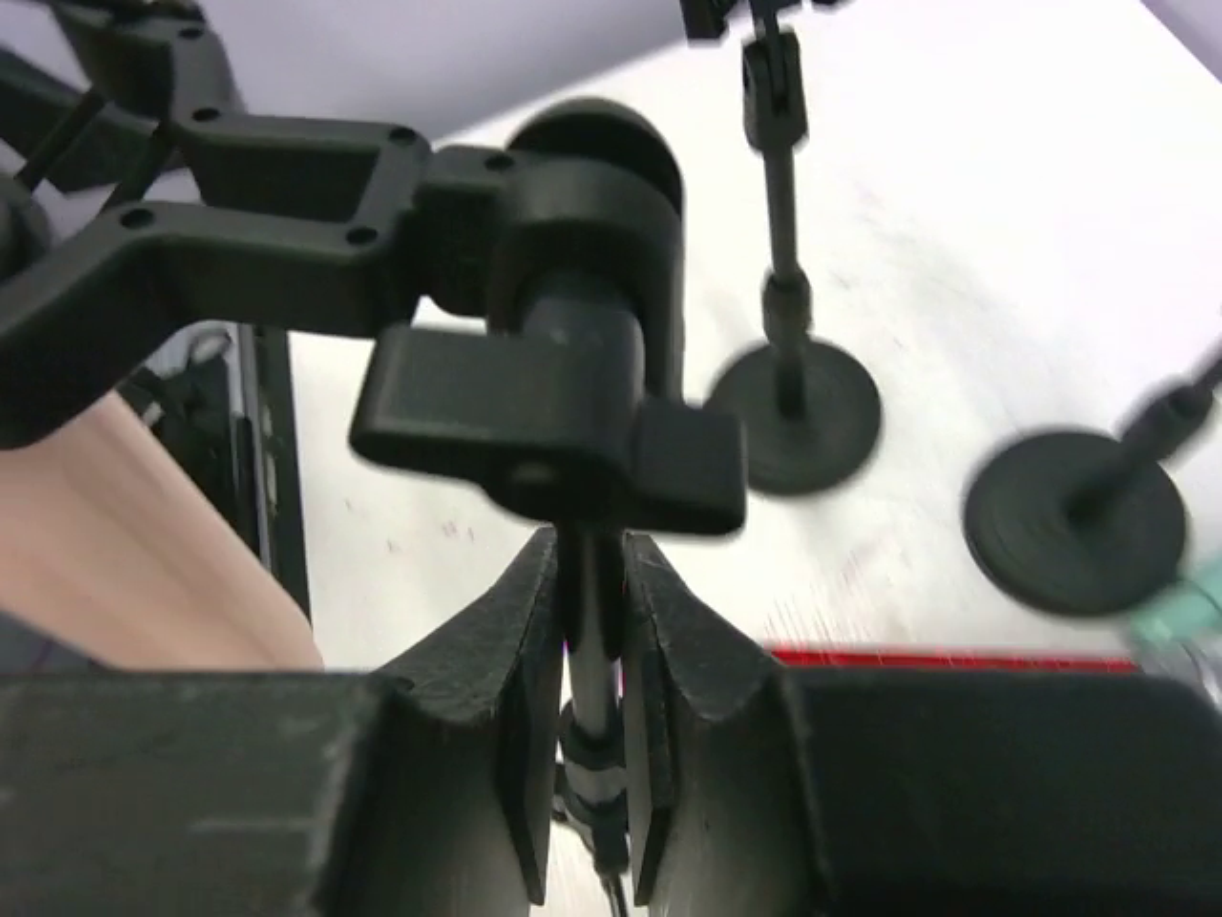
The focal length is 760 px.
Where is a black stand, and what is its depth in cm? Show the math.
Pixel: (1075, 520)
Edge pixels: (1086, 431), (1152, 594)
Size in pixels = sqrt((1152 - 1086)^2 + (594 - 431)^2) = 176 px
Physical size ≈ 9.2 cm
Depth = focal length * physical size / size in pixels = 760 * 9.2 / 176 = 39.7 cm
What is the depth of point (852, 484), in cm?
45.4
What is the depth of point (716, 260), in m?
0.542
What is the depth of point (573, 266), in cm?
8.9
